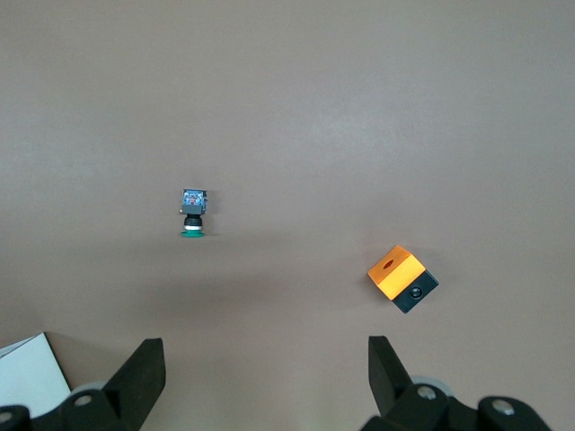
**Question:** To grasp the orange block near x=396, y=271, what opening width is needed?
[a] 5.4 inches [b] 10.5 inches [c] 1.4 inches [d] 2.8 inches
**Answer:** [d]

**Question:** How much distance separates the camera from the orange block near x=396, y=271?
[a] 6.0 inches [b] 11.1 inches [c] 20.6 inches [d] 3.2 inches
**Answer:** [c]

